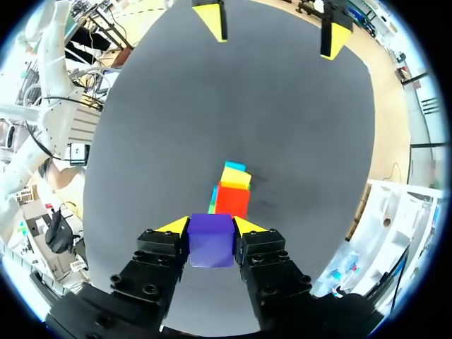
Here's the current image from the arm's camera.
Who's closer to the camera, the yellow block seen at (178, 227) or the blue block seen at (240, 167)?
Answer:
The closer one is the yellow block.
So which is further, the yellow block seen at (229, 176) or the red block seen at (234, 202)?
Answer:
The yellow block, by depth.
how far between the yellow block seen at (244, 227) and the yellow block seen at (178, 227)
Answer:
0.041 m
